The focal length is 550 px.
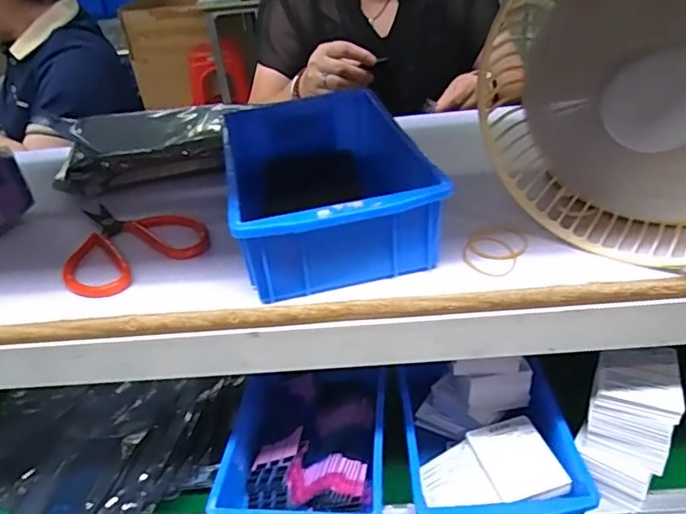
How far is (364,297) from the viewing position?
0.346 m

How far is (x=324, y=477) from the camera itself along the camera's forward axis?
0.463 meters

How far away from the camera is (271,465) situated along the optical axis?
0.478 meters

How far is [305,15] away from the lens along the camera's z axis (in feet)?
2.986

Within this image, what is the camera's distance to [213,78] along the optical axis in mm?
2702

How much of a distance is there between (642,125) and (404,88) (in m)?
0.668

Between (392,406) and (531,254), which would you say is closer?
(531,254)

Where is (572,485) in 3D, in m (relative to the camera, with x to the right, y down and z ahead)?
(0.177, 0.176, 0.420)

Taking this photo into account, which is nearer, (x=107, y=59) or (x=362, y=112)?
(x=362, y=112)

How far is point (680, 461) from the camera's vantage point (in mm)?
529

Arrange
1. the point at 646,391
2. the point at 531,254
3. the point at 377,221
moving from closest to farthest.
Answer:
the point at 377,221
the point at 531,254
the point at 646,391

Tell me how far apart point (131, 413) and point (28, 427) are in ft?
0.373

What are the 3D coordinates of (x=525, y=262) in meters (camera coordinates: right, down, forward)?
(0.119, 0.004, 0.355)

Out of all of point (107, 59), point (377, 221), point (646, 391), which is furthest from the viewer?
point (107, 59)

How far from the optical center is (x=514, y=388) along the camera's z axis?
0.483m

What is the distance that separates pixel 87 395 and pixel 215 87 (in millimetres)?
2372

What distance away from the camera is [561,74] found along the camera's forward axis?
0.348 meters

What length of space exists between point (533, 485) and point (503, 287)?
0.192m

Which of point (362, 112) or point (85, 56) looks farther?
point (85, 56)

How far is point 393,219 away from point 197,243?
6.24 inches

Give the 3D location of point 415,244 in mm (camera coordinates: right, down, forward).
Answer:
(45, -8, 341)

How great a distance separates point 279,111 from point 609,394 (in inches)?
13.62

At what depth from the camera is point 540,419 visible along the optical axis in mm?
469
